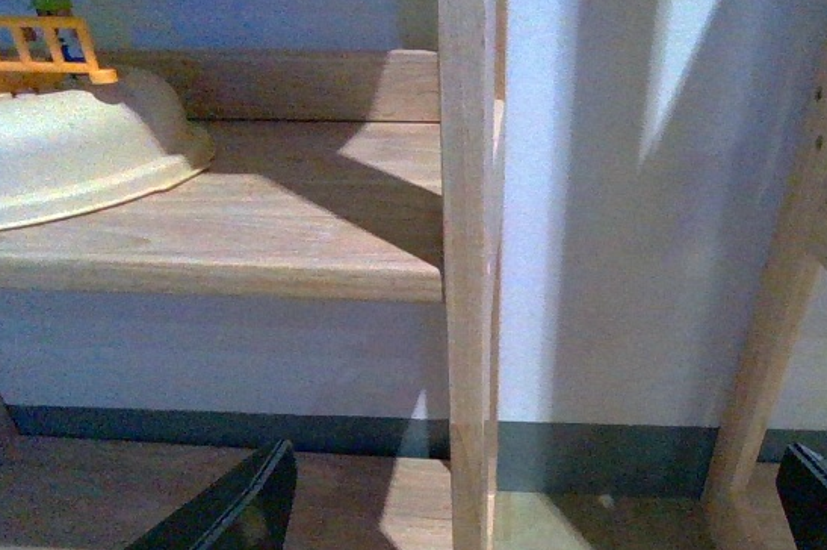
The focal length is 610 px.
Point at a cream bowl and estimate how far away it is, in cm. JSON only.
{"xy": [80, 148], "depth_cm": 30.6}
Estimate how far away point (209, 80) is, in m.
0.47
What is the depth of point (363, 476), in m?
0.69
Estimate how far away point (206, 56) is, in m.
0.46
